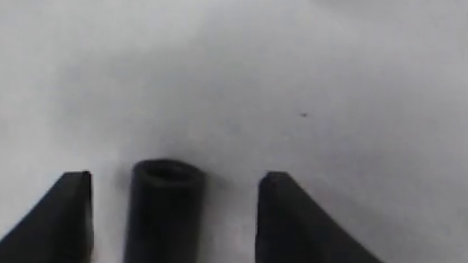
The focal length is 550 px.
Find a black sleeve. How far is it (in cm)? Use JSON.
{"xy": [160, 243], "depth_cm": 12.8}
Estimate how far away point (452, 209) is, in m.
0.136
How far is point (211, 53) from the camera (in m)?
0.135
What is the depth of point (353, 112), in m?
0.134
